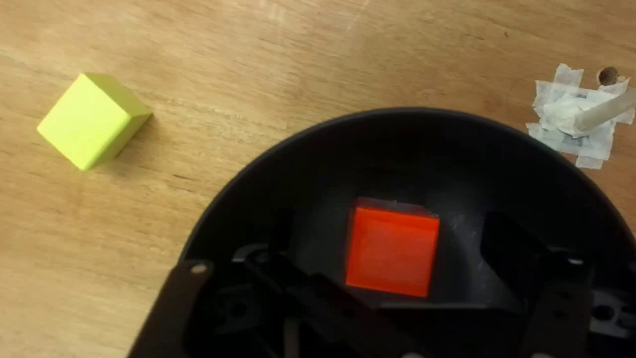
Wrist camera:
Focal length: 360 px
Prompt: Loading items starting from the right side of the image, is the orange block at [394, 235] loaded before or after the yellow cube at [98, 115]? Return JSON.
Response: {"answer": "before"}

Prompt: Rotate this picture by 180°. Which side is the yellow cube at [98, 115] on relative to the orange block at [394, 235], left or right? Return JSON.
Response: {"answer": "right"}

